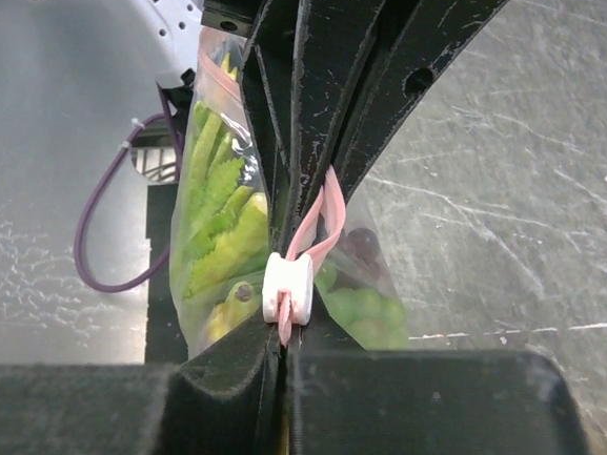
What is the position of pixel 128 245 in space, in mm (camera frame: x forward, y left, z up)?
(502, 191, -20)

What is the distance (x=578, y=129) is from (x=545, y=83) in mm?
78

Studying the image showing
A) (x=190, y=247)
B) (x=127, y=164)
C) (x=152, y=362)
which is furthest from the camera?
(x=127, y=164)

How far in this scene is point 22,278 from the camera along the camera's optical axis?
19.16 inches

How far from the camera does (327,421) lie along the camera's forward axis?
3.1 centimetres

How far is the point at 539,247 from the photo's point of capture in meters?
0.519

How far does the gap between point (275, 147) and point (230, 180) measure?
0.037 m

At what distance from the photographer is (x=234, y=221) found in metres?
0.190

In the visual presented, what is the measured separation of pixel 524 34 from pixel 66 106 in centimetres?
62.2

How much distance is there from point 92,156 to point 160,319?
21.9 centimetres

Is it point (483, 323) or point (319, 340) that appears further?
point (483, 323)

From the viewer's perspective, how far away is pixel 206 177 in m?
0.205

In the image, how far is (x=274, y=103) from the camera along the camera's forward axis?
0.151 m

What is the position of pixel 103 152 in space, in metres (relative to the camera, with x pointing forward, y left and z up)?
(0.545, 0.236, 0.088)

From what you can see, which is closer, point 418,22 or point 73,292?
point 418,22

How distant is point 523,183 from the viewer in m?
0.550

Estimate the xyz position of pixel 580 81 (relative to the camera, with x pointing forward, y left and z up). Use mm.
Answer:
(612, -378, 199)

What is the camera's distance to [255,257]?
0.190 m

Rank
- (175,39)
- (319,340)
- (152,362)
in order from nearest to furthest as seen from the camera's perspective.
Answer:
(319,340) → (175,39) → (152,362)

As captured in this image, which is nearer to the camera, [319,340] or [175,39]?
[319,340]

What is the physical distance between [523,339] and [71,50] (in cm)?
65.4

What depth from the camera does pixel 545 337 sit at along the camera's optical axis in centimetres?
48.1

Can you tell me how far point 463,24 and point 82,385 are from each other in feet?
0.379
